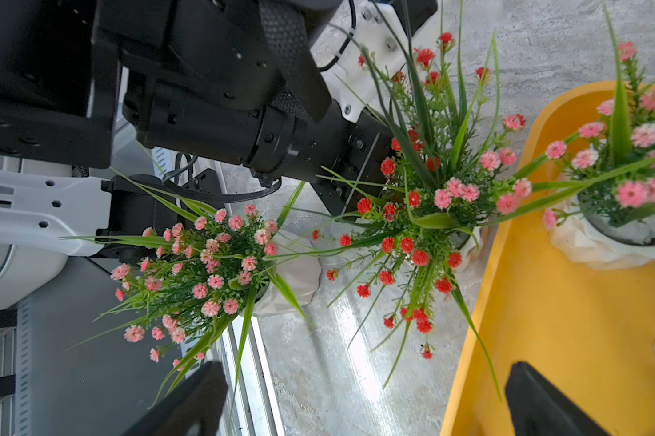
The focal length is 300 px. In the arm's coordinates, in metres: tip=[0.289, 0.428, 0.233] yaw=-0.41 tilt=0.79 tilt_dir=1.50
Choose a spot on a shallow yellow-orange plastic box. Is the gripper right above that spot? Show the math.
Shallow yellow-orange plastic box: pixel (564, 317)
Going straight down, the gripper lands at: (441, 323)
Offset right in the image ≈ 0.106 m
Offset up in the image ≈ 0.009 m
Image right, in the arm's axes = (cos(yaw), sin(yaw)) = (cos(-0.41), sin(-0.41)) = (0.917, -0.399)
Image up, in the arm's axes = (-sin(yaw), cos(yaw)) = (0.399, 0.917)
Move = offset right · image right + offset up · image up = 0.106 · (0.917, -0.399) + 0.009 · (0.399, 0.917) = (0.101, -0.034) m
Target = tip + move = (0.289, 0.428) + (0.101, -0.034) = (0.390, 0.394) m
Distance to move = √(0.101² + (-0.034)²) = 0.107 m
Lined up (within 0.02 m)? 0.107 ≥ 0.02, so no
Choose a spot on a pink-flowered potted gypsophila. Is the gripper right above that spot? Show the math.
Pink-flowered potted gypsophila: pixel (206, 272)
Going straight down, the gripper lands at: (441, 323)
Offset right in the image ≈ -0.161 m
Offset up in the image ≈ 0.038 m
Image right, in the arm's axes = (cos(yaw), sin(yaw)) = (cos(-0.41), sin(-0.41)) = (0.917, -0.399)
Image up, in the arm's axes = (-sin(yaw), cos(yaw)) = (0.399, 0.917)
Move = offset right · image right + offset up · image up = -0.161 · (0.917, -0.399) + 0.038 · (0.399, 0.917) = (-0.132, 0.099) m
Target = tip + move = (0.289, 0.428) + (-0.132, 0.099) = (0.157, 0.527) m
Distance to move = √((-0.132)² + 0.099²) = 0.165 m
Lined up (within 0.02 m)? 0.165 ≥ 0.02, so no
